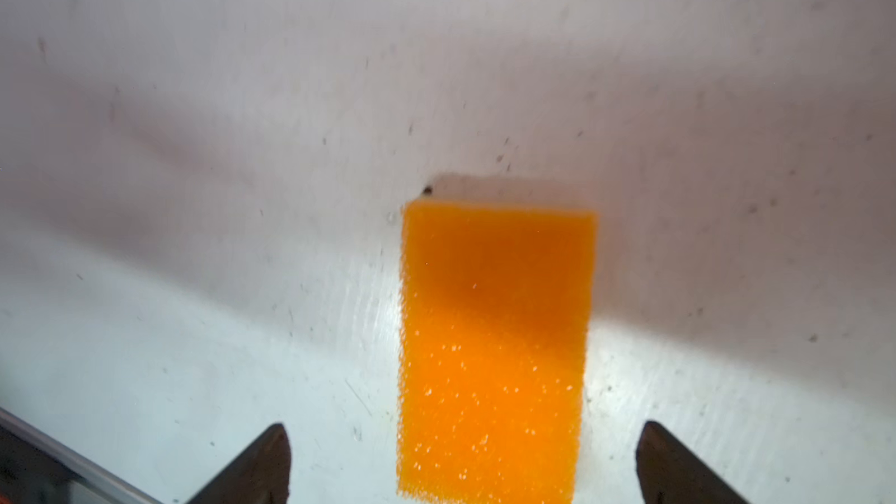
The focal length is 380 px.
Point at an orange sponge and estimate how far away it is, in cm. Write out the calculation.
Pixel: (496, 268)
Edges: (400, 359), (583, 375)
Size in the image = sqrt((583 - 400)**2 + (375 - 359)**2) = 184 px
True size ~ 6.9 cm
Depth = focal length * true size / size in the image = 380 * 6.9 / 184 = 14.2 cm
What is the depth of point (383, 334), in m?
0.17
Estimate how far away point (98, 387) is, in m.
0.23
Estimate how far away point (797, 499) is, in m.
0.13
